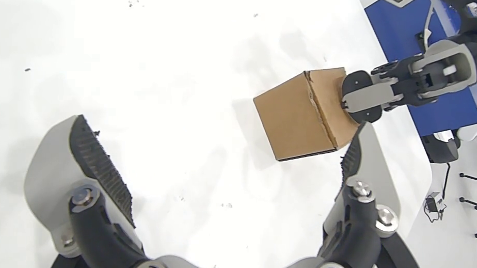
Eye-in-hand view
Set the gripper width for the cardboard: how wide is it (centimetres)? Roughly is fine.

9 centimeters

